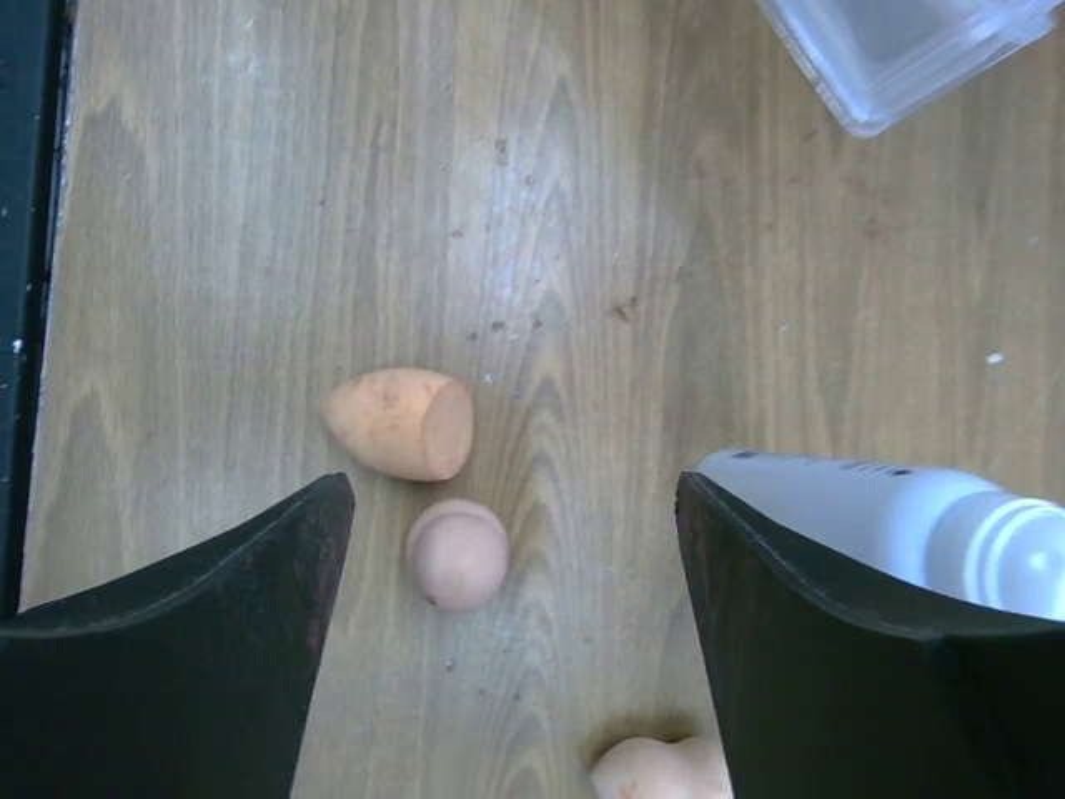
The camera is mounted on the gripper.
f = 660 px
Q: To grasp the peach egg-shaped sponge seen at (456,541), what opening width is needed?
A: 1.4 inches
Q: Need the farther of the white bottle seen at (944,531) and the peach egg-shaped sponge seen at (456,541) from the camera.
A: The peach egg-shaped sponge
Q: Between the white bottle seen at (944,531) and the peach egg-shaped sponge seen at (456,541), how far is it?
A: 5.5 inches
